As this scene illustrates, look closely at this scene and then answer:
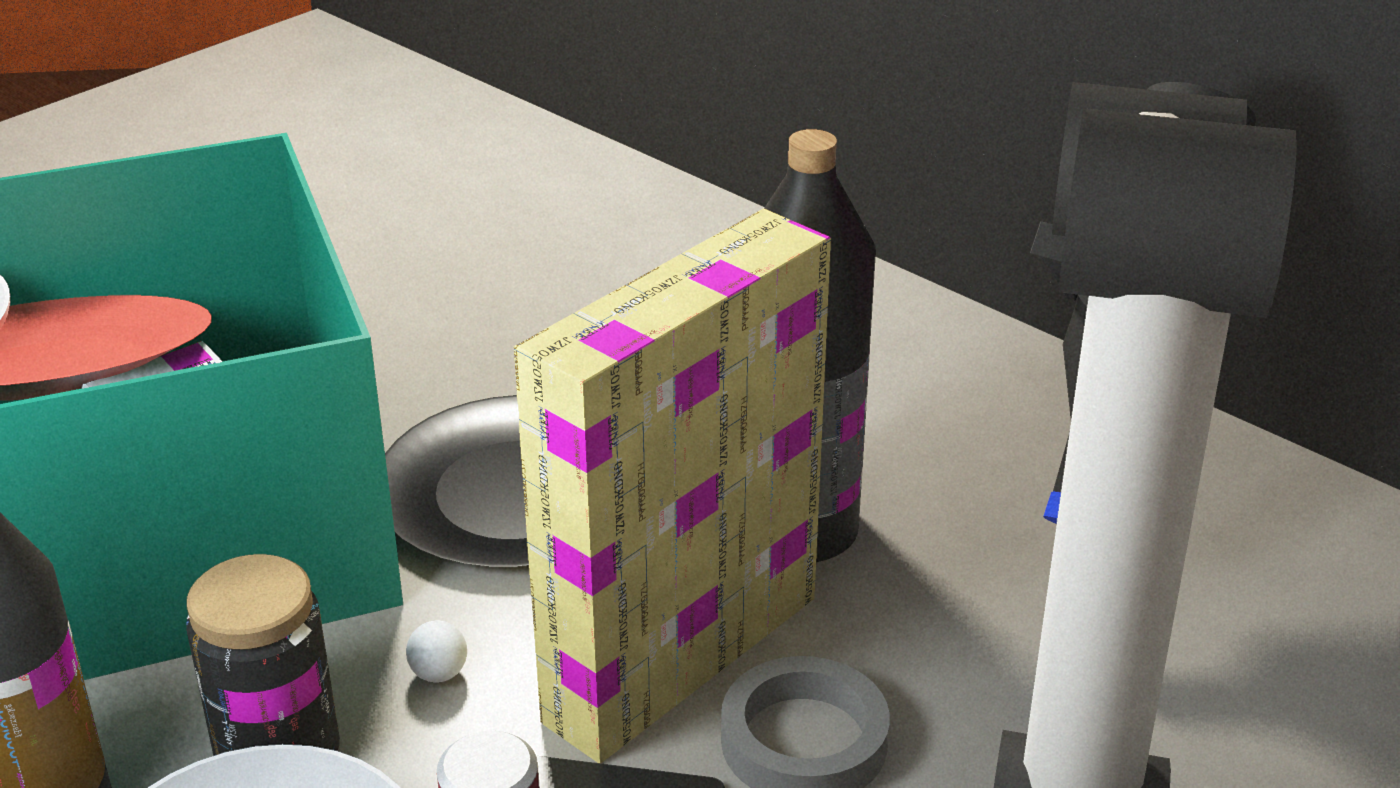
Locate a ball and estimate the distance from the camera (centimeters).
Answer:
(436, 651), 117.8 centimeters

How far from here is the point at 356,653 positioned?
4.018 feet

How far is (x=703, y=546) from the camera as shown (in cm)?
113.3

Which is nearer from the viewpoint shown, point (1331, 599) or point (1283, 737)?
point (1283, 737)

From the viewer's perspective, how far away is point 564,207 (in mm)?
1728

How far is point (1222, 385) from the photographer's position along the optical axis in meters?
1.44

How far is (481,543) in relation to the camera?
1.30 meters

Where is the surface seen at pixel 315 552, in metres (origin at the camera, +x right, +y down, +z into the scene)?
(-0.254, 0.105, 1.214)

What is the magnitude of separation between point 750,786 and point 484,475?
36.6cm

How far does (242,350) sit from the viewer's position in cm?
145.2

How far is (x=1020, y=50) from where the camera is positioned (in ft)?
4.73

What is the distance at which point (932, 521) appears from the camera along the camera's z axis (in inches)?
52.74

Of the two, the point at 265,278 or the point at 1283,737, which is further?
the point at 265,278

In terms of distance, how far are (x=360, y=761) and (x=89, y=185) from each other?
51.7 centimetres

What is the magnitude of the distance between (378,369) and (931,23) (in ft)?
1.75

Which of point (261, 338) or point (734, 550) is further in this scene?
point (261, 338)

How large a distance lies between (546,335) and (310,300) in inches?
17.86

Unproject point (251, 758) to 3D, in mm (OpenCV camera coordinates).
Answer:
(-262, 213, 1072)
